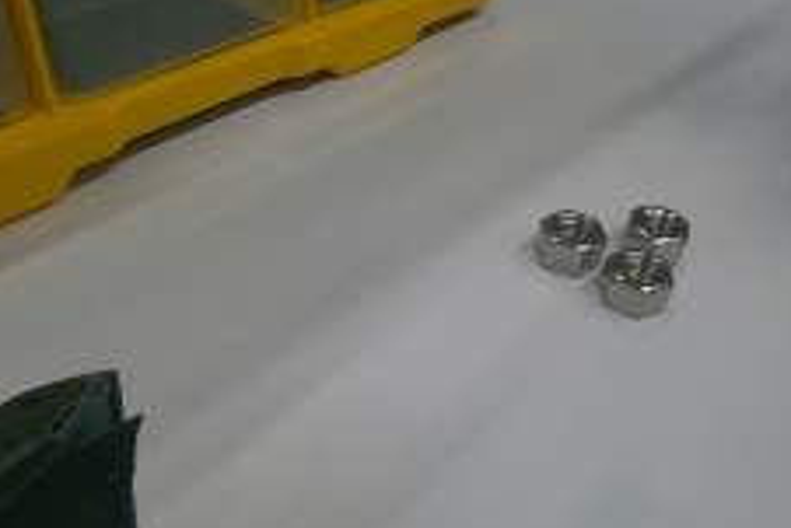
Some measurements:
(1) How do I get the smaller hex nut located at (656, 225) to the location of the shiny steel hex nut located at (572, 236)? Answer in camera directions: left/right, up/down, forward/back.
a) right 32 mm, down 5 mm and back 8 mm b) left 32 mm, down 5 mm and back 8 mm
Solution: b
(2) Is the shiny steel hex nut located at (572, 236) narrower than a width of 37 mm?
a) Yes b) No
Solution: a
